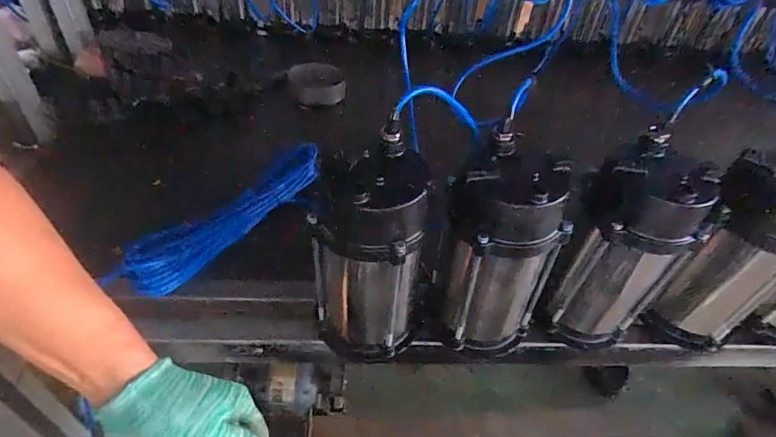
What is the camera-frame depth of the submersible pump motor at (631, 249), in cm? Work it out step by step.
Opposite edges: (708, 162), (554, 337)
Actual size across the view ≈ 27.8 cm
Size in the image = √((708 − 554)² + (337 − 162)²) = 233 px
Focal length ≈ 440 px
Distance from the camera = focal length × actual size / size in the image = 440 × 27.8 / 233 = 52.5 cm
